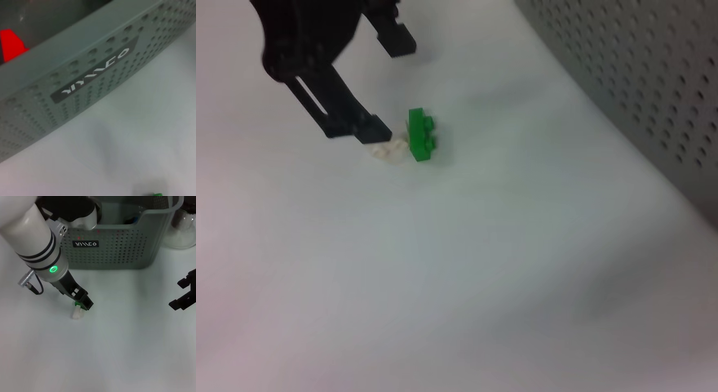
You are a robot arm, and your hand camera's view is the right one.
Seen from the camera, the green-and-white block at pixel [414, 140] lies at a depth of 0.313 m.
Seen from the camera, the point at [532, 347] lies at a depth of 0.259 m.
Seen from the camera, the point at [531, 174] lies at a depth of 0.302 m.
